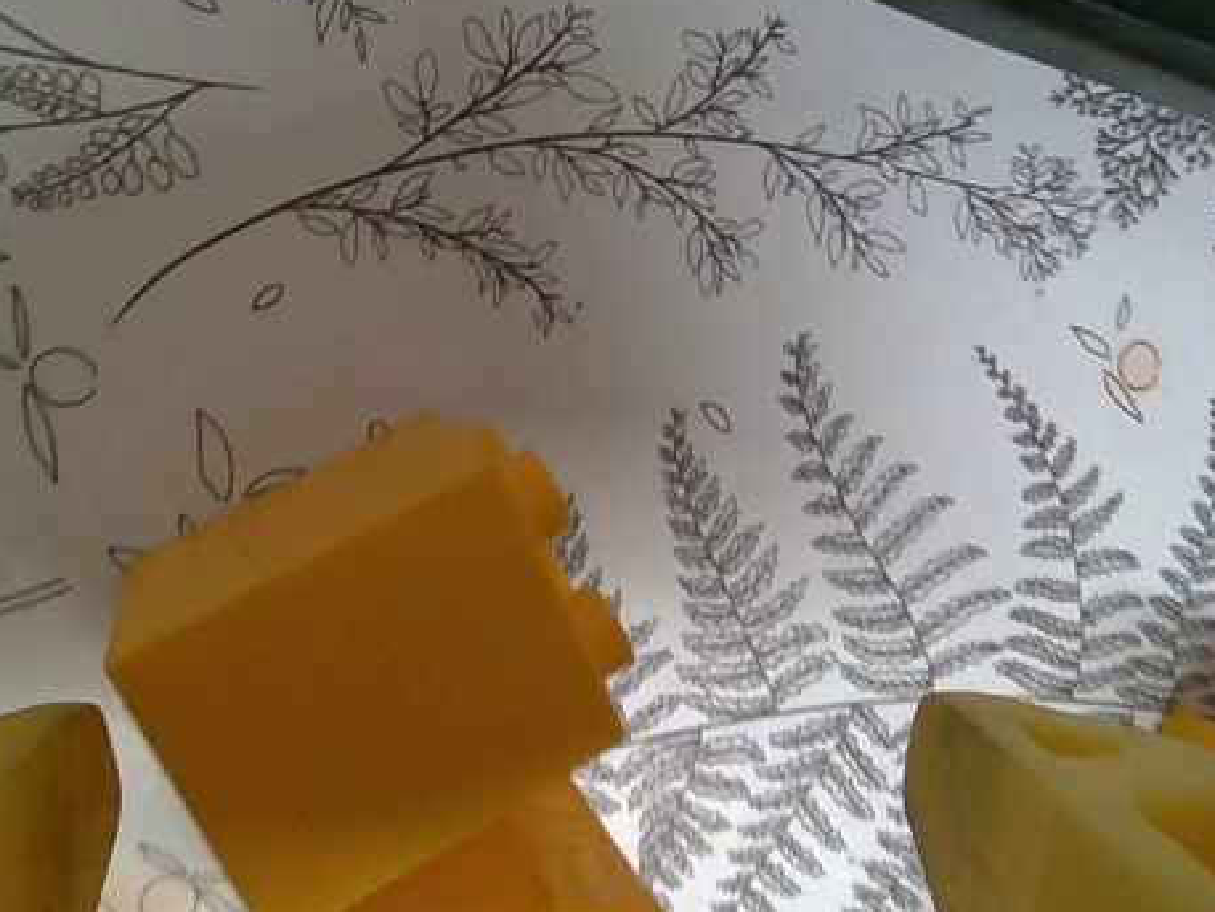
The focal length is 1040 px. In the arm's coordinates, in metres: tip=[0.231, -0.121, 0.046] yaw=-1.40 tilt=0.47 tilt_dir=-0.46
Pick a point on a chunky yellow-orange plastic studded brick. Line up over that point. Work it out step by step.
Chunky yellow-orange plastic studded brick: pixel (351, 658)
Spot straight below the gripper: (509, 742)
Error right in the picture ≈ -0.014 m
Error up in the picture ≈ 0.009 m
Picture right, in the arm's axes = (cos(yaw), sin(yaw)) = (cos(-1.40), sin(-1.40)) = (0.170, -0.985)
Picture up, in the arm's axes = (-sin(yaw), cos(yaw)) = (0.985, 0.170)
Move = error right · picture right + error up · picture up = -0.014 · (0.170, -0.985) + 0.009 · (0.985, 0.170) = (0.006, 0.015) m
New position = tip + move = (0.231, -0.121) + (0.006, 0.015) = (0.237, -0.106) m
Length of the move = √(0.006² + 0.015²) = 0.016 m
Lined up already (within 0.02 m)? 0.016 < 0.02, so yes
